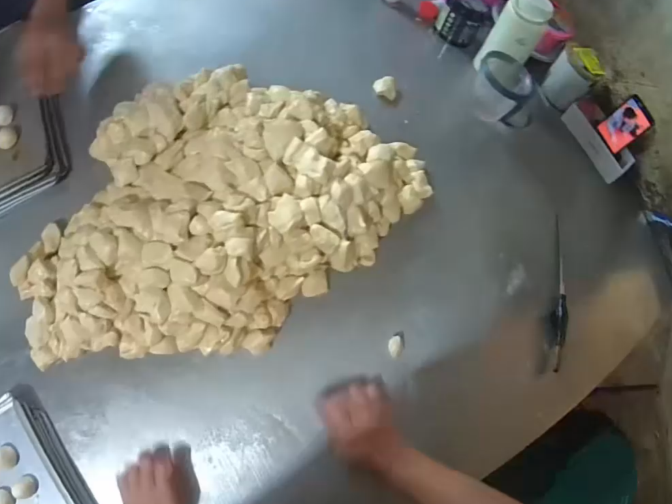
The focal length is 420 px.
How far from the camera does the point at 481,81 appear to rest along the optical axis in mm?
712

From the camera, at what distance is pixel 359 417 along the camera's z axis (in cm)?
51.2

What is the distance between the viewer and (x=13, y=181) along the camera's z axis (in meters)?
0.516

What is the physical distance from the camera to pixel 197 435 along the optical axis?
51.2cm

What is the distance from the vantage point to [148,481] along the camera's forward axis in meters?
0.435

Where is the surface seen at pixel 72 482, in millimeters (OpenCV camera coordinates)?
(-352, 324, 432)

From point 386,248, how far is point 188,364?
34.0 cm

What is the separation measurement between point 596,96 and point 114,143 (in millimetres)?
1006

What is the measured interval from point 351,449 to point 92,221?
0.480m

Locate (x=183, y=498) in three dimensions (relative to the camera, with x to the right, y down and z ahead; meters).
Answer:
(-0.183, 0.319, 0.447)

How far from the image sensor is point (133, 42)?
0.675 metres

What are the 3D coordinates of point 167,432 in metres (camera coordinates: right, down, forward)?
(-0.225, 0.251, 0.506)

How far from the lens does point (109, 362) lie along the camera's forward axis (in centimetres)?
51.1

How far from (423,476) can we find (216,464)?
280 mm

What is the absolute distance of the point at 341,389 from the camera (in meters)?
0.553

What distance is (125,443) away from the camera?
1.597 ft

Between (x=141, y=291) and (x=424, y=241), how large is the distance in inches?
17.03
